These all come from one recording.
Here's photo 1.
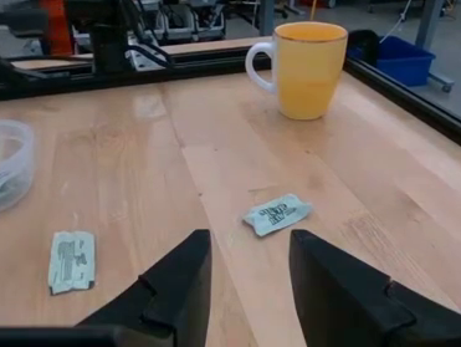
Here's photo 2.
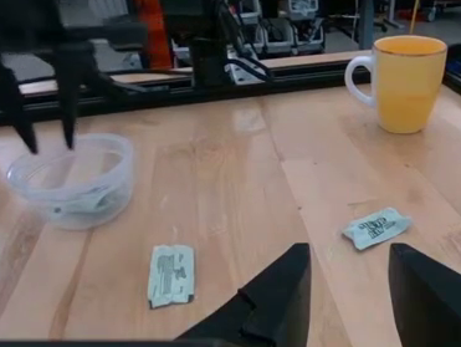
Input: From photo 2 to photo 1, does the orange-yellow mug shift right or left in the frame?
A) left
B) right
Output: A
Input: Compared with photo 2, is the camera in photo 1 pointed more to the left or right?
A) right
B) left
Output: A
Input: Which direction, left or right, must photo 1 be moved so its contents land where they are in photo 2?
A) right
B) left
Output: A
